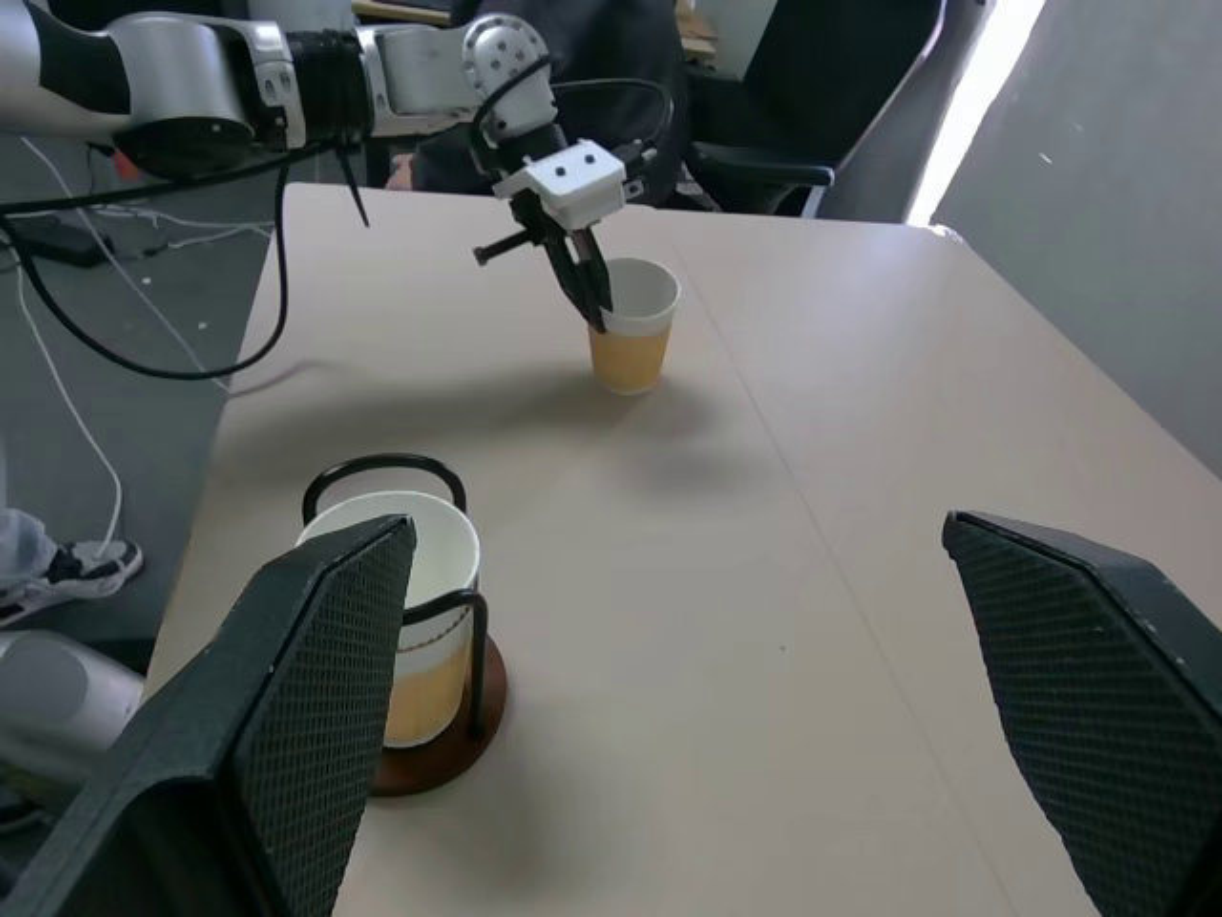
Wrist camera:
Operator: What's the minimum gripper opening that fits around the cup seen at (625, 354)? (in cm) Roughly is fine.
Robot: 5
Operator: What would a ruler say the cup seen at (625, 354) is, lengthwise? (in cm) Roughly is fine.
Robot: 11
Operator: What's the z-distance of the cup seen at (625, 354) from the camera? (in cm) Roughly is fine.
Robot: 56
